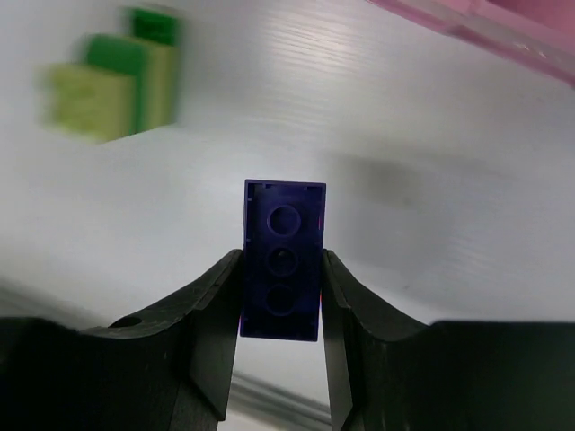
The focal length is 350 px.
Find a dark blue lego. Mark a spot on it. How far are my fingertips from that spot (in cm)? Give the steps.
Where the fingertips would meet: pixel (281, 258), depth ≈ 14.9 cm
Dark blue lego: pixel (282, 211), depth ≈ 14.0 cm
Forward = object depth - fingertip depth = 14.0 - 14.9 = -0.9 cm
Right of the fingertips ≈ 0.1 cm
Down from the fingertips ≈ -2.0 cm
Total distance = √(forward² + right² + down²) = √((-0.9)² + 0.1² + (-2.0)²) = 2.2 cm
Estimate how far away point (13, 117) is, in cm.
23.9
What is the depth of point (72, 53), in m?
0.212
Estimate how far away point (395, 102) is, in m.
0.187
